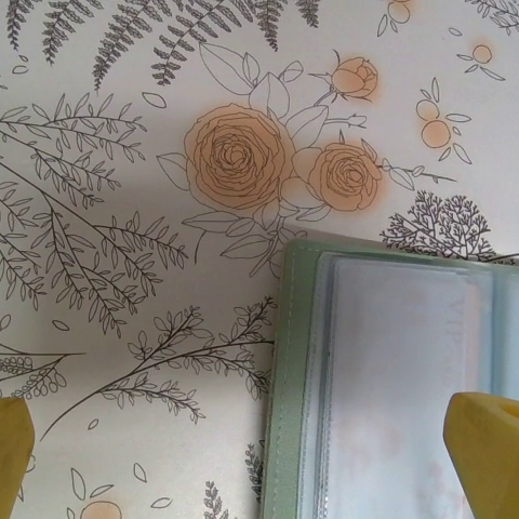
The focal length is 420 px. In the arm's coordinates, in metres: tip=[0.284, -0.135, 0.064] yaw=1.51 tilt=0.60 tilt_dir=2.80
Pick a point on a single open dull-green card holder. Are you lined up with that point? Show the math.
Single open dull-green card holder: pixel (288, 378)
Where the gripper would land if it went straight down: (211, 379)
Offset right in the image: about 0.027 m
Offset up in the image: about 0.000 m
Image right, in the arm's axes = (cos(yaw), sin(yaw)) = (cos(1.51), sin(1.51)) = (0.061, 0.998)
Image up, in the arm's axes = (-sin(yaw), cos(yaw)) = (-0.998, 0.061)
Move = offset right * image right + offset up * image up = 0.027 * (0.061, 0.998) + 0.000 * (-0.998, 0.061) = (0.002, 0.027) m
New position = tip + move = (0.284, -0.135) + (0.002, 0.027) = (0.286, -0.108) m
Distance to move = sqrt(0.002^2 + 0.027^2) = 0.027 m
Lined up (within 0.02 m)? 0.027 >= 0.02, so no
